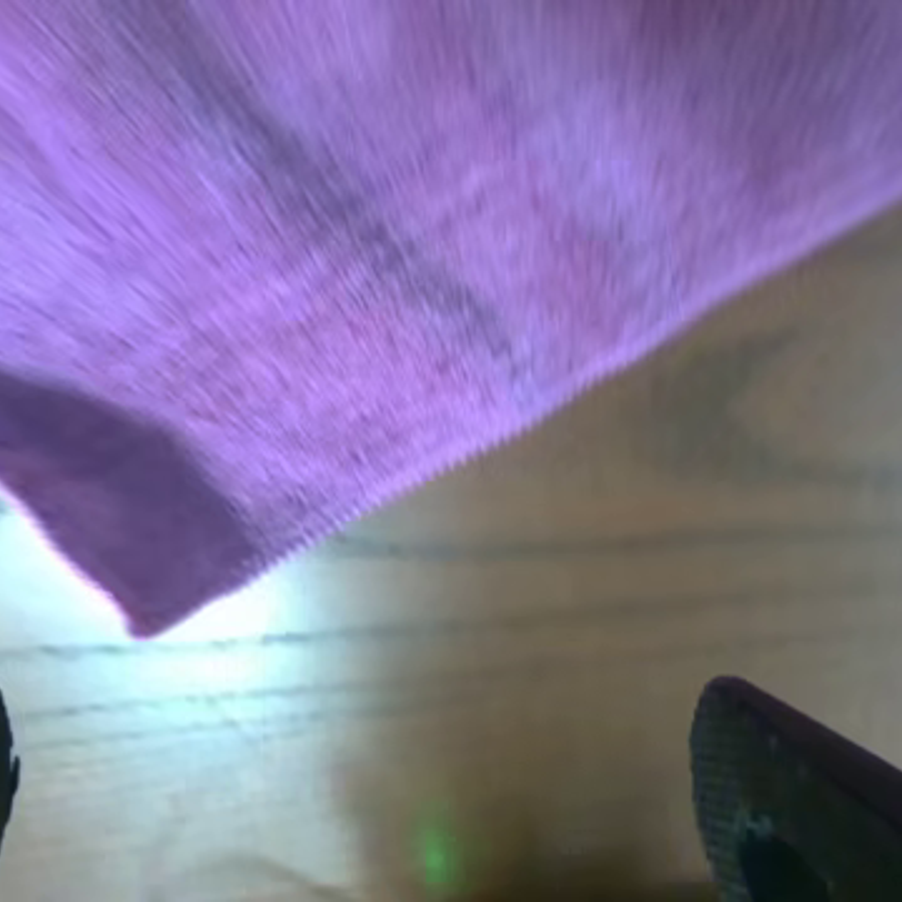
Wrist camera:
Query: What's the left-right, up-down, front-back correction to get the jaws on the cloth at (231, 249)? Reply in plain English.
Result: Shift 0.9 inches to the left, 1.5 inches up and 4.2 inches forward.
